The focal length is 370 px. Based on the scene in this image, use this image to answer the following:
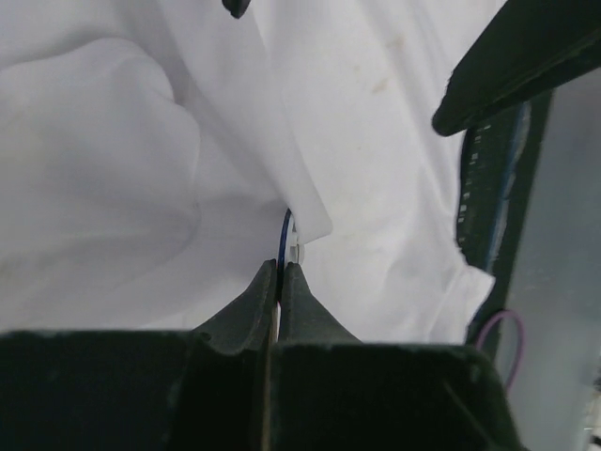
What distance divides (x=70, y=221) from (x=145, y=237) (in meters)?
0.038

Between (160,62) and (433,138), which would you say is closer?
(160,62)

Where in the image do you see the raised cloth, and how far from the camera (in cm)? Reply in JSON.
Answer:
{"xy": [114, 169], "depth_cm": 19.3}

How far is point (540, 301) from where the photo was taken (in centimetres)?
48.9

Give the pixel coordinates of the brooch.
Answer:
(284, 238)

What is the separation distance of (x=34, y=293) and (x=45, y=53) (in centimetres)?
11.8

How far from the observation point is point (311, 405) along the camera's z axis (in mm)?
30

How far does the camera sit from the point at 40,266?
18.6 cm

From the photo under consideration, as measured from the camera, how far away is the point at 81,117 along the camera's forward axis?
0.181 m

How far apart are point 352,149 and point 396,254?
105mm

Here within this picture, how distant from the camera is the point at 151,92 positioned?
7.57 inches

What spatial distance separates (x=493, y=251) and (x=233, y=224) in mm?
317

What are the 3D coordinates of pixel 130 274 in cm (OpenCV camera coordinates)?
(-9.7, 2.7, 20.9)

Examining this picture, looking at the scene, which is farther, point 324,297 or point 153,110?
point 324,297

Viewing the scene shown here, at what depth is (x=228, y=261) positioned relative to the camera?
221mm

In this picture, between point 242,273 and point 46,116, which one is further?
point 242,273

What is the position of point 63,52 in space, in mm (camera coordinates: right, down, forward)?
(-113, -84, 175)

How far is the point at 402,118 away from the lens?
0.977ft

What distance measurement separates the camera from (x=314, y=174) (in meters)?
0.264
